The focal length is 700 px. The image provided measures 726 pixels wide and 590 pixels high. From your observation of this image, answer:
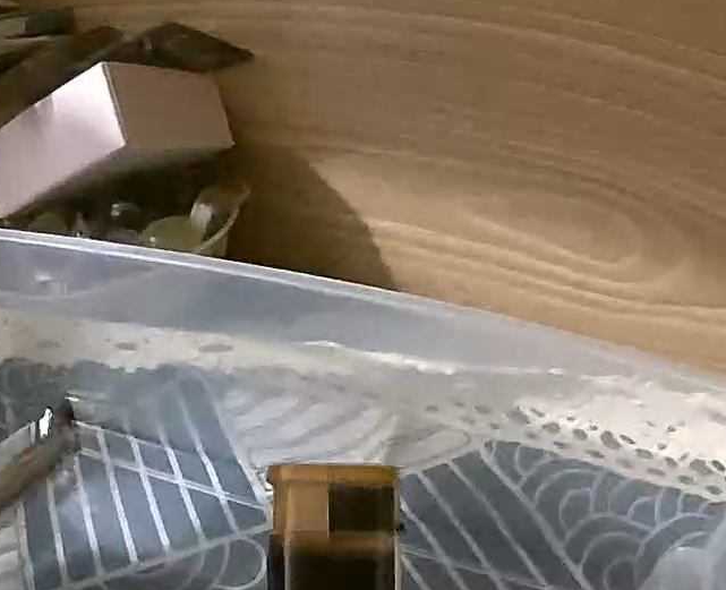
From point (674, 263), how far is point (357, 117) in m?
0.129

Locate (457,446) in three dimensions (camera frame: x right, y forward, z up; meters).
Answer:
(0.030, 0.215, -0.047)

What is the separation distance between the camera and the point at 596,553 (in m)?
0.184

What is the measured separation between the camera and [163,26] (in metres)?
0.226

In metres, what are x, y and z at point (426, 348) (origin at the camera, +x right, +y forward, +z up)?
(0.017, 0.187, -0.014)

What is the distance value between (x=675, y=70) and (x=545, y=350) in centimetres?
12.1

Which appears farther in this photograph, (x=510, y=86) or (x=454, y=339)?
(x=510, y=86)

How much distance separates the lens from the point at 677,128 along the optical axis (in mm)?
217

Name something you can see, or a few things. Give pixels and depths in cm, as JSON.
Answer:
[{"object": "silver metal cylinder", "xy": [22, 455], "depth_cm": 14.2}]

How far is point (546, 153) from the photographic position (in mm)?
242

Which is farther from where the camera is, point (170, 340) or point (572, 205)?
point (572, 205)

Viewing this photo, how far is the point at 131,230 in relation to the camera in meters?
0.242

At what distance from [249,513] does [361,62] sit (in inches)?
6.48

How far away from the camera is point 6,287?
0.213 meters

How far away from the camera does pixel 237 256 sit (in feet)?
1.039

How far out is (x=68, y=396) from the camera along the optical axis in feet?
0.750

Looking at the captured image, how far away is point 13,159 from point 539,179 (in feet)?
0.629

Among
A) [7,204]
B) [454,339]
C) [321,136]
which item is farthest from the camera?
[321,136]
